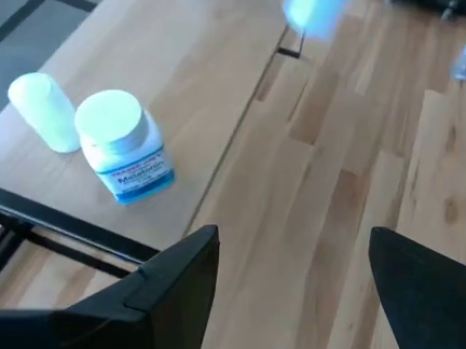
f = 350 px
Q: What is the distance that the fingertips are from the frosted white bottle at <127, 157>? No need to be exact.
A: 155 millimeters
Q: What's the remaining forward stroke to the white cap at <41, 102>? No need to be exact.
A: 152 millimeters
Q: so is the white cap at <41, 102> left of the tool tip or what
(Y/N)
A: Y
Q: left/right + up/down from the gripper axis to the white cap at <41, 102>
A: left: 172 millimeters / up: 25 millimeters
